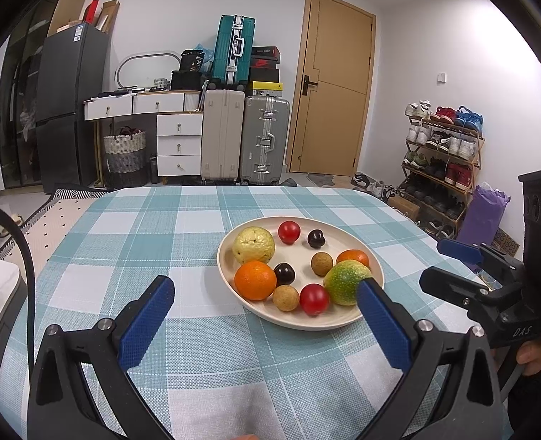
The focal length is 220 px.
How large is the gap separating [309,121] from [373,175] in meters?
1.095

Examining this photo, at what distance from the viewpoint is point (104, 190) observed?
5.235 feet

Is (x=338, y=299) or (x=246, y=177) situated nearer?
(x=338, y=299)

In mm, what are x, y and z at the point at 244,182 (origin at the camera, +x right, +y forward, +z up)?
(-239, 2013, 345)

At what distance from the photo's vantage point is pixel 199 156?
1809 mm

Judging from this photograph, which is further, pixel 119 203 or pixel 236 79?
pixel 236 79

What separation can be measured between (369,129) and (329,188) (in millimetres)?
2529

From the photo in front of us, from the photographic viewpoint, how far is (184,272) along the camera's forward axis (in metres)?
0.275

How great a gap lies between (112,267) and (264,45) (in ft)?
8.243

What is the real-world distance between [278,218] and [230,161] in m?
1.649

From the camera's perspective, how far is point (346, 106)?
2.404 meters

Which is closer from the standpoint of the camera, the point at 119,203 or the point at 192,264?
the point at 192,264

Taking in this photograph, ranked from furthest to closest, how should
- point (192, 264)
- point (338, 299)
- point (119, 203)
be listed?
point (119, 203) > point (192, 264) > point (338, 299)

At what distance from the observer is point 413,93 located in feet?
5.738

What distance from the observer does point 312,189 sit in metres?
0.634

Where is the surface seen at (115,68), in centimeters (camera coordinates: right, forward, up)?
(-161.5, 142.2, 157.0)

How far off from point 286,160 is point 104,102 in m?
2.109

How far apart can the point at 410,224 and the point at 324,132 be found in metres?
2.335

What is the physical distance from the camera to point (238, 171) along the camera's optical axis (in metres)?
1.980

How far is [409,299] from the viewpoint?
0.796 feet

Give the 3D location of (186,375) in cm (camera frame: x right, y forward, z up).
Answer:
(-7.6, 15.1, -14.3)

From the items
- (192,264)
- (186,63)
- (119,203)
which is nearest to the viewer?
(192,264)

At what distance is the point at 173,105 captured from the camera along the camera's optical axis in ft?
4.994
